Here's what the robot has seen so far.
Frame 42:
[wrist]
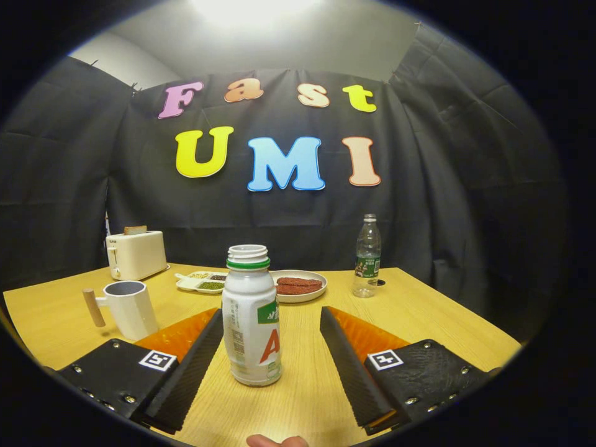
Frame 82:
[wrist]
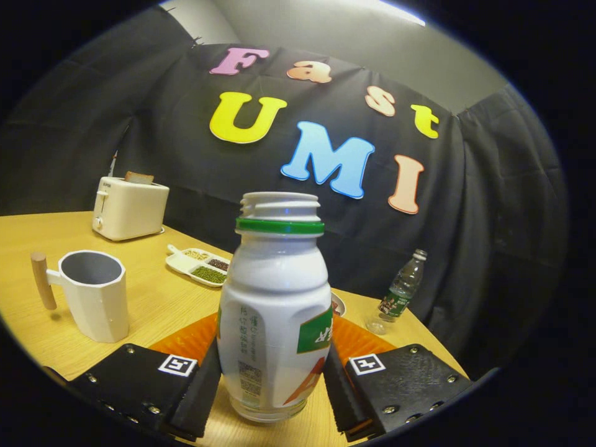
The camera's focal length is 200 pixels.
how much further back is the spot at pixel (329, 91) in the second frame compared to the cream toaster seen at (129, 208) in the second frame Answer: Depth difference is 40.1 cm.
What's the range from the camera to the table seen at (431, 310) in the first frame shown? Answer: That's 34.1 cm.
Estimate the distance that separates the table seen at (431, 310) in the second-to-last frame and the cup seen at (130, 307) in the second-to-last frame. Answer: I get 56.9 cm.
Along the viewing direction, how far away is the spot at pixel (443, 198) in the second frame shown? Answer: Maybe 80.5 cm.
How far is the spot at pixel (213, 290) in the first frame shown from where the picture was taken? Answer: I'd say 45.7 cm.
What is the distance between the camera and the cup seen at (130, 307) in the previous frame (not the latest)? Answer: 19.3 cm or so.
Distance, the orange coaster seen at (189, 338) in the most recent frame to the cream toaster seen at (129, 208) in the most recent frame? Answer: It's about 50.5 cm.
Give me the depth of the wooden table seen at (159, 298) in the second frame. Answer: Close to 25.4 cm.
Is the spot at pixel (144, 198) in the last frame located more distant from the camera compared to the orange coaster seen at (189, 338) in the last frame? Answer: Yes
